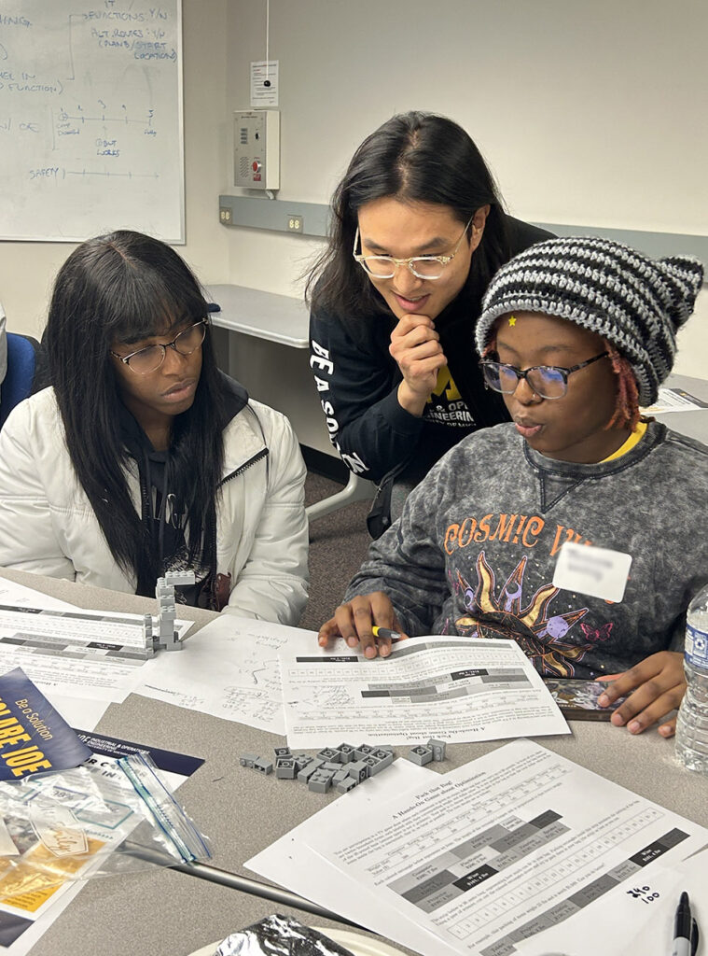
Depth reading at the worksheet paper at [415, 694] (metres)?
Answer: 1.49 meters
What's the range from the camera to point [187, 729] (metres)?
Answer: 1.43 meters
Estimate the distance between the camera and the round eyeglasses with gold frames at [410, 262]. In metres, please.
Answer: 1.82 meters
